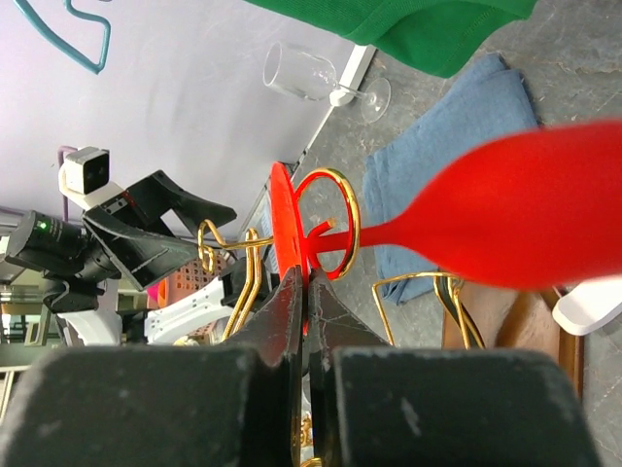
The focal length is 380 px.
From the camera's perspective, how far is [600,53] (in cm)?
32.5

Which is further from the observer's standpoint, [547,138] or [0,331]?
[0,331]

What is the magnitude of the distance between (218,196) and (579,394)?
773mm

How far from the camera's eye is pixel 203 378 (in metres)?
0.032

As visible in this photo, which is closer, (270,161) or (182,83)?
(182,83)

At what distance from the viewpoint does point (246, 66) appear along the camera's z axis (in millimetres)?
671

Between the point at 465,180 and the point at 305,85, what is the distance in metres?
0.408

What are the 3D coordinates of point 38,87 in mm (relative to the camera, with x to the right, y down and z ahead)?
(-444, -240, 612)

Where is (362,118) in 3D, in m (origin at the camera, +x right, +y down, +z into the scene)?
(0.083, -0.188, 0.611)

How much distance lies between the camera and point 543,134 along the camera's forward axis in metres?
0.166

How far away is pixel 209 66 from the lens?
0.656 meters

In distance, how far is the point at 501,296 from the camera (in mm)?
364

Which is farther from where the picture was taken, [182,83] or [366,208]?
[182,83]

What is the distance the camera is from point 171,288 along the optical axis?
92.4 centimetres

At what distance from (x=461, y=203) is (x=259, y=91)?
63.6 centimetres

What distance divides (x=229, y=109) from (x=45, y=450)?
761mm

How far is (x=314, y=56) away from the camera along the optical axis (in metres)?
0.507

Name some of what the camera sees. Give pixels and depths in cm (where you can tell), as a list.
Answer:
- wine glass (504, 214)
- stem (374, 233): 15.9 cm
